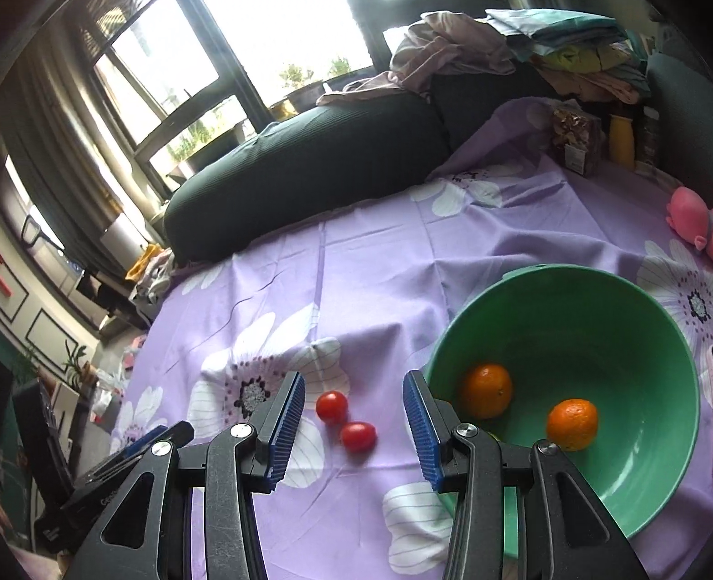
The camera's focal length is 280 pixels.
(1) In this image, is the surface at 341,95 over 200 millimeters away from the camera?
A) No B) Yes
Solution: B
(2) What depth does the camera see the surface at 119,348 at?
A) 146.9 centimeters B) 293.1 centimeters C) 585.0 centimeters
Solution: A
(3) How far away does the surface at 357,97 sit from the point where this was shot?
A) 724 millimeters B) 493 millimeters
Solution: B
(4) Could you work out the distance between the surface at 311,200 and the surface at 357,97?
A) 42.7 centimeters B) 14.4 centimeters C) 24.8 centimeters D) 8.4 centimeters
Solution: C
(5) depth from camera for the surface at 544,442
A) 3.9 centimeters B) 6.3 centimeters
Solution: B
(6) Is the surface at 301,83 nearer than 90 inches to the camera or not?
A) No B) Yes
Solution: B
